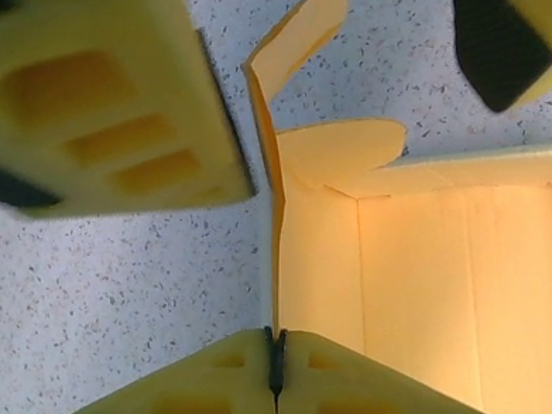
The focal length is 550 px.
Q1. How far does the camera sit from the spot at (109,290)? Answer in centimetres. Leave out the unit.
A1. 34.5

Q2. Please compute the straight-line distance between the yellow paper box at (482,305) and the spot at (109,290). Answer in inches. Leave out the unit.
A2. 8.7

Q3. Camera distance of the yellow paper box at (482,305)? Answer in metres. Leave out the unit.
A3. 0.224

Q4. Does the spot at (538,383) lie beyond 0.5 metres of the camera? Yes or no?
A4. No.

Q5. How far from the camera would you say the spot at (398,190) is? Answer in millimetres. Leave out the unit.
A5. 238

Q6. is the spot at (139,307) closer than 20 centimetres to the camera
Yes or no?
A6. No.

